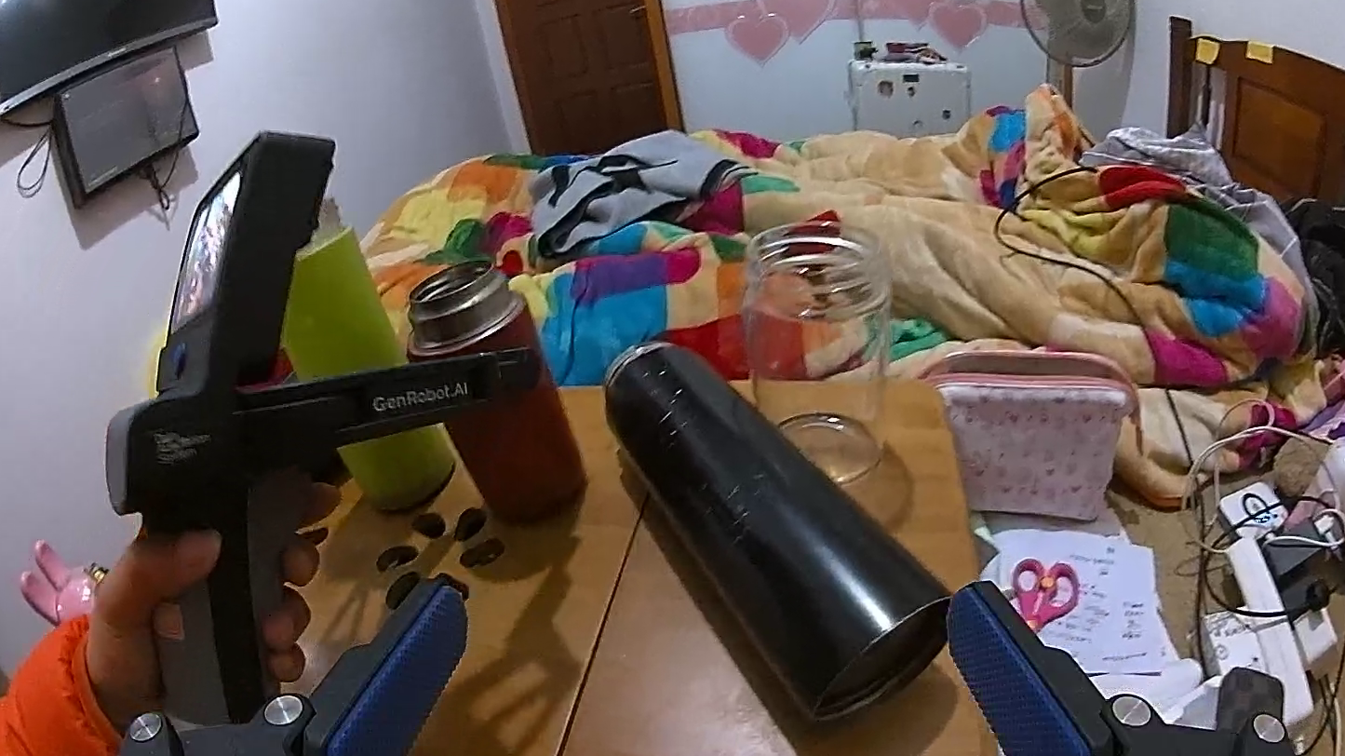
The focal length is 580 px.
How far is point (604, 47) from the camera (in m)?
2.288
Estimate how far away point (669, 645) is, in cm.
22.8
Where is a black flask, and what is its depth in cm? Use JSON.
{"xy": [772, 527], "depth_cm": 19.2}
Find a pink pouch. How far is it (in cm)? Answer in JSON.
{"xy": [1042, 434], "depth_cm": 41.1}
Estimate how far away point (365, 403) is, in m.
0.145
